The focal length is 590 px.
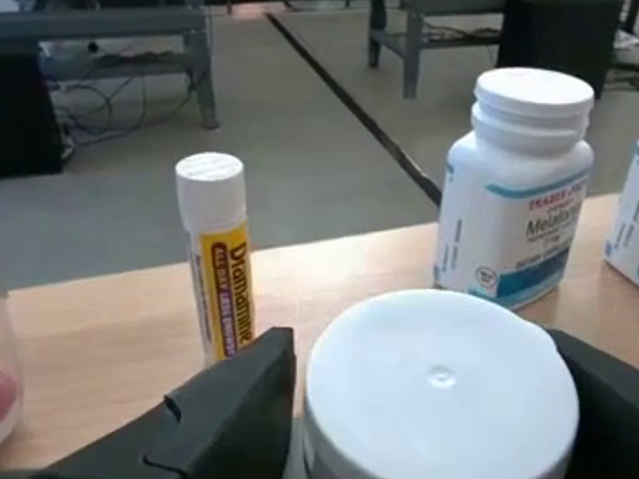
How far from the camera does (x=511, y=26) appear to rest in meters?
3.06

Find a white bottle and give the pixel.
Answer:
[440,423]

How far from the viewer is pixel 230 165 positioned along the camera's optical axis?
0.561 ft

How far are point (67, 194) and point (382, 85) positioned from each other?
1.84 meters

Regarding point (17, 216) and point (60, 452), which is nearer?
point (60, 452)

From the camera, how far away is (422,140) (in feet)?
9.11

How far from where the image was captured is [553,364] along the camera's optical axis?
8.3cm

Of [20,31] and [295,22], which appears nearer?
[20,31]

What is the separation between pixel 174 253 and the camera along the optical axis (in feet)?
6.52

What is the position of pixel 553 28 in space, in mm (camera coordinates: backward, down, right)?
(-2957, -1098, 1212)

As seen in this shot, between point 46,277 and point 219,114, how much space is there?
4.480 ft

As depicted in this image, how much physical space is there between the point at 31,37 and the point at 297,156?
3.867 ft

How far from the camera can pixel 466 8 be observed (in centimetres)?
308.5

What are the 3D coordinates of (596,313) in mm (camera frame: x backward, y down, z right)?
(-220, 29, 109)

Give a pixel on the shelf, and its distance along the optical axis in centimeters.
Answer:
(118, 351), 20.5 centimeters

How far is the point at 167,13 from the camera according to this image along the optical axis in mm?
2625

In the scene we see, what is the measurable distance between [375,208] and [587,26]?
177.6cm

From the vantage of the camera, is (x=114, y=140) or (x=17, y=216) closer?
(x=17, y=216)

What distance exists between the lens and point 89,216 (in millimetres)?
2189
